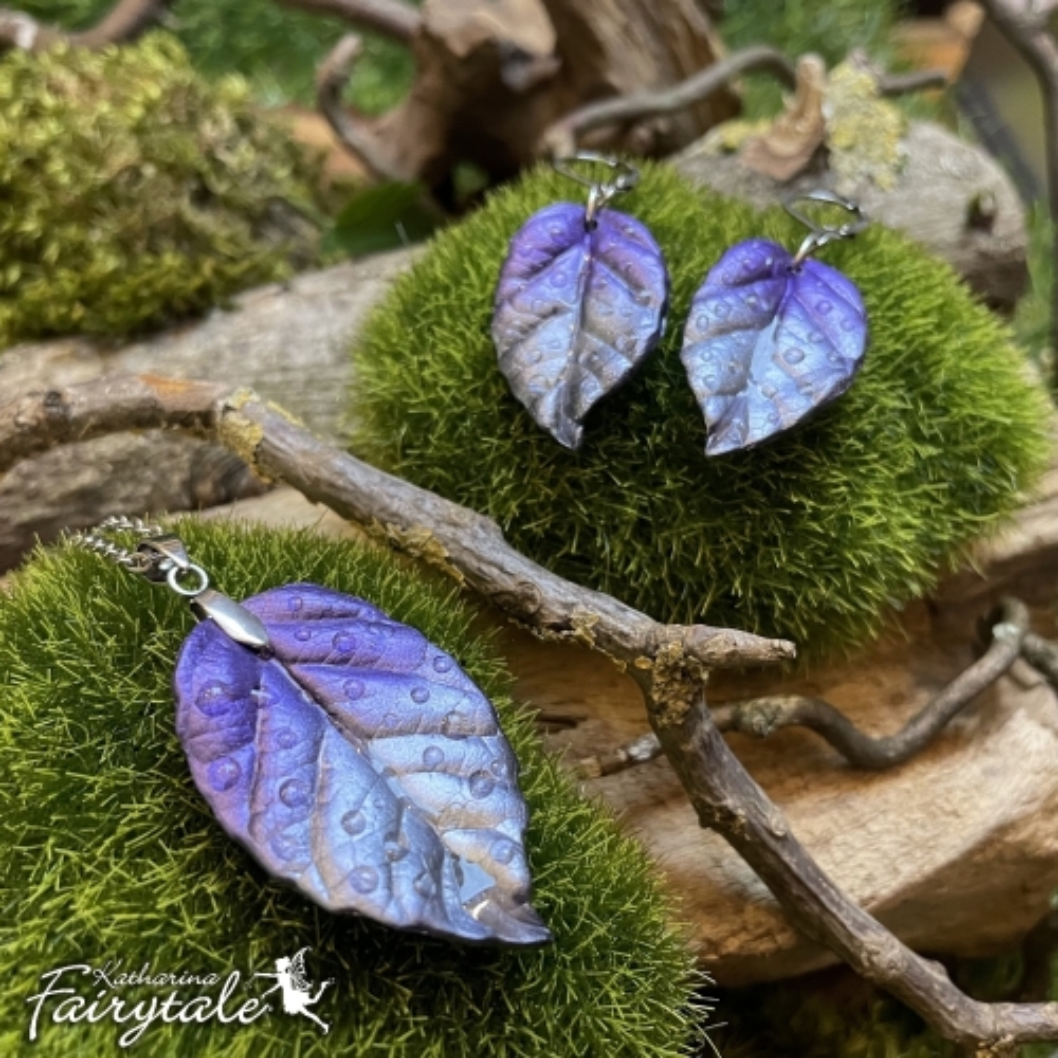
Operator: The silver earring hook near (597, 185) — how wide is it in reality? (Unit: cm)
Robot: 1.0cm.
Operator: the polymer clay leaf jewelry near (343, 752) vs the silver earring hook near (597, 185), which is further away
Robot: The silver earring hook.
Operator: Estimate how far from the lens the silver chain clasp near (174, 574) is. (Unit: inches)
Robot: 6.9in.
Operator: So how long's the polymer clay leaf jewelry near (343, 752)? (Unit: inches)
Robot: 2.4in.
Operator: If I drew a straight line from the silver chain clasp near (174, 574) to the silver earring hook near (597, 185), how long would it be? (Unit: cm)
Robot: 8.5cm.
